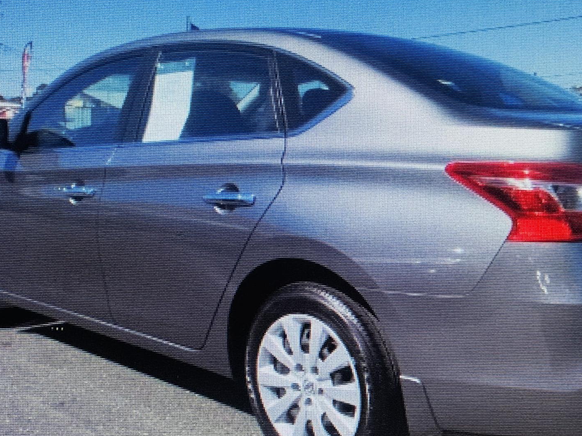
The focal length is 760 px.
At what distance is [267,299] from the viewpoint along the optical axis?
2723 mm

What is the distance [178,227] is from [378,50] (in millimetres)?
1023

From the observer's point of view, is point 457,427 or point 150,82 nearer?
point 457,427

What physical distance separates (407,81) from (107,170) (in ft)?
4.67

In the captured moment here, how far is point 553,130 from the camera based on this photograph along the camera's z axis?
2.14 metres

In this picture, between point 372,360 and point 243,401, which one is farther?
point 243,401

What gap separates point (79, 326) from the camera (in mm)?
3574

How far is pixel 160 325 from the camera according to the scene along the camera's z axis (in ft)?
10.2

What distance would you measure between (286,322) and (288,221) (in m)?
0.36

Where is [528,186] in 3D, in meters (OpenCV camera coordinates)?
(0.66, -0.09, 2.09)

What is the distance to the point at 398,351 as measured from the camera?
2.32 meters

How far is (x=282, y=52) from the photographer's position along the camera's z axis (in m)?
2.91

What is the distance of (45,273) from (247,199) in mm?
1442

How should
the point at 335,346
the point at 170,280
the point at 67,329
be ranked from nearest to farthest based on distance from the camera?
the point at 335,346, the point at 170,280, the point at 67,329

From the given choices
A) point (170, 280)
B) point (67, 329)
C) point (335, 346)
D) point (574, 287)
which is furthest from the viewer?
point (67, 329)

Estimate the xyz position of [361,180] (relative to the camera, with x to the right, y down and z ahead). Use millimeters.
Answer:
(223, -121, 2400)

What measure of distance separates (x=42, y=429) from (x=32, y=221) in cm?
104

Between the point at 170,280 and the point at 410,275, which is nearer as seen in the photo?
the point at 410,275

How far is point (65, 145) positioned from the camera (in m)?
3.65

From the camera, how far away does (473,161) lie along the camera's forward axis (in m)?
2.20

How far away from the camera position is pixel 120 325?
10.8ft

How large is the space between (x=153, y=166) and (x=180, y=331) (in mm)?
673

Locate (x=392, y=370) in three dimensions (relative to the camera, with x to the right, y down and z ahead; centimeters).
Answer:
(32, 48, 236)
